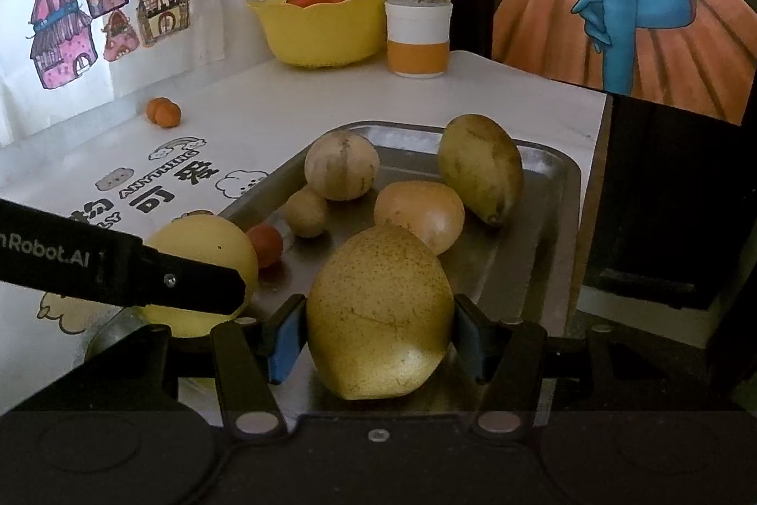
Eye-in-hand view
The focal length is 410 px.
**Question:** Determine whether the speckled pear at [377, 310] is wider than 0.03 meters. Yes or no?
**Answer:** yes

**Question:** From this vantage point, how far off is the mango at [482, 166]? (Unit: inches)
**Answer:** It's 9.1 inches away.

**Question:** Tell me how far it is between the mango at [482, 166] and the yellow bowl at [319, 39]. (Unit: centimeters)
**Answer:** Estimated: 34.6 centimeters.

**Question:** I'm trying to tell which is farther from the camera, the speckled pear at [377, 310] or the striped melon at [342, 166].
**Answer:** That would be the striped melon.

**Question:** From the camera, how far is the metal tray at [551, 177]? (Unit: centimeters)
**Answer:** Somewhere near 27.9 centimeters.

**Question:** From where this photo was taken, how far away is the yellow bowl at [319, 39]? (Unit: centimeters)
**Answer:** Looks like 49.0 centimeters.

